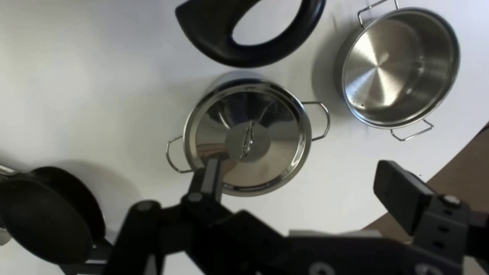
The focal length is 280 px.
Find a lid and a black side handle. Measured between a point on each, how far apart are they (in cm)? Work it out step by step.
Lid: pixel (248, 125), depth ≈ 21.0 cm
Black side handle: pixel (208, 17), depth ≈ 14.7 cm
Difference across the image ≈ 5.8 cm
Depth difference = 21.0 - 14.7 = 6.3 cm
Total distance = √(difference across the image² + depth difference²) = √(5.8² + 6.3²) = 8.6 cm
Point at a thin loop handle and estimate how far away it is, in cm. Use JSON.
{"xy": [318, 102], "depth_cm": 27.7}
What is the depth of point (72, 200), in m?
0.269
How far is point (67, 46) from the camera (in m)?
0.247
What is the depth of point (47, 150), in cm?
28.0
